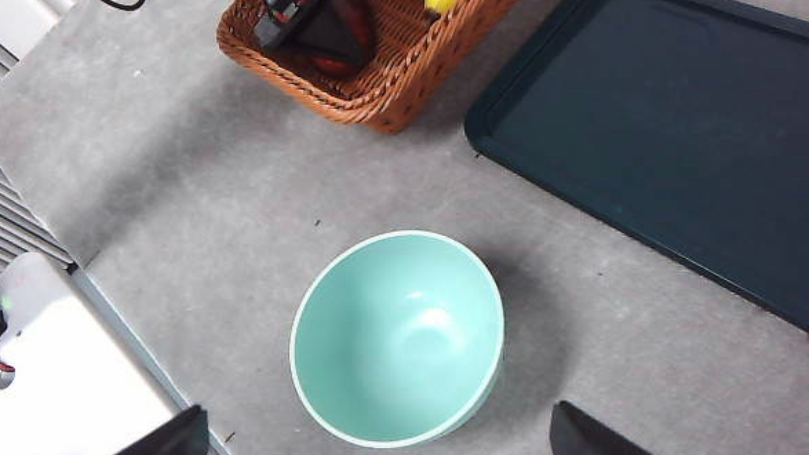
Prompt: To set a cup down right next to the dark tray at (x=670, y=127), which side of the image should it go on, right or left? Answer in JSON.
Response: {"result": "right"}

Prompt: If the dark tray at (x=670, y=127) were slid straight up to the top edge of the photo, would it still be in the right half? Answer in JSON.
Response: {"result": "yes"}

